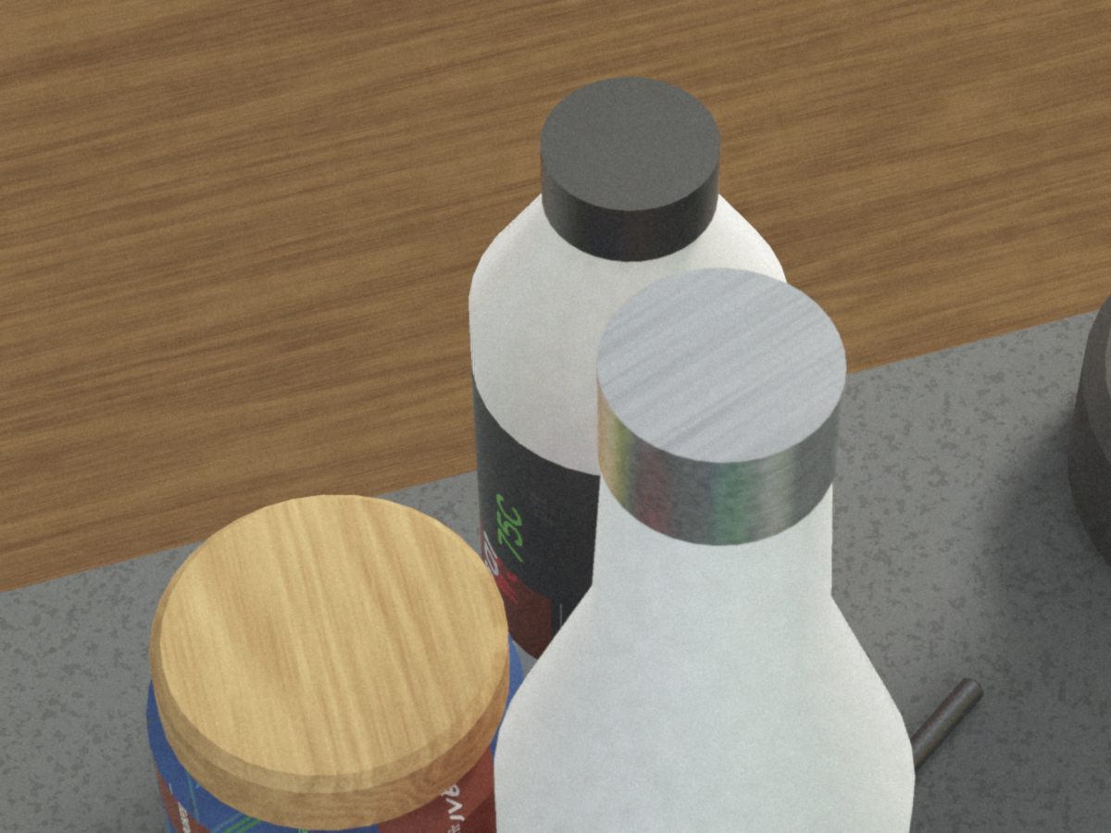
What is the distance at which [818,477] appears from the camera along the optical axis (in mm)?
397

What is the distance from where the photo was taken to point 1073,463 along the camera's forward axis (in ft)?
2.161

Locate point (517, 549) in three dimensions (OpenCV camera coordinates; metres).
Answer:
(-0.007, 0.024, 0.603)

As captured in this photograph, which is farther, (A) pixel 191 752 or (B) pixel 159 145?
(B) pixel 159 145

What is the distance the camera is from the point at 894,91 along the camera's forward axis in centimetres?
113.1

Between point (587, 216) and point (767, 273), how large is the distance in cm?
4.6

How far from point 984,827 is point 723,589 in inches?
9.02

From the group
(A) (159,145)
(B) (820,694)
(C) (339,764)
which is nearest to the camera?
(B) (820,694)

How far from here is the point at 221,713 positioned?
20.05 inches

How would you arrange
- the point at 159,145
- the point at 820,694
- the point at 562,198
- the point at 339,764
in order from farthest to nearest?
the point at 159,145 → the point at 562,198 → the point at 339,764 → the point at 820,694

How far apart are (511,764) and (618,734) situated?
0.101 ft

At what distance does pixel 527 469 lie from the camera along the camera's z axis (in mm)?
579

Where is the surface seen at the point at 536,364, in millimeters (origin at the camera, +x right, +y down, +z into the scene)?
(-3, -9, 560)

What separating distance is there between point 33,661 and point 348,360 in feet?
1.683

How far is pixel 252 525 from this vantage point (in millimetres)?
531

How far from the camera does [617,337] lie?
39.7 cm

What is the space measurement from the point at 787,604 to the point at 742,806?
3.6 centimetres

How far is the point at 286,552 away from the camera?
52.8 cm

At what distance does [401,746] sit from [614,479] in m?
0.117

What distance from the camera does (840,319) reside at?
1224 mm

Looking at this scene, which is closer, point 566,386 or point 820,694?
point 820,694

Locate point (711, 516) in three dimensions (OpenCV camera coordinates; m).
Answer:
(0.019, 0.012, 0.394)

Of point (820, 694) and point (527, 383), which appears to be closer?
point (820, 694)
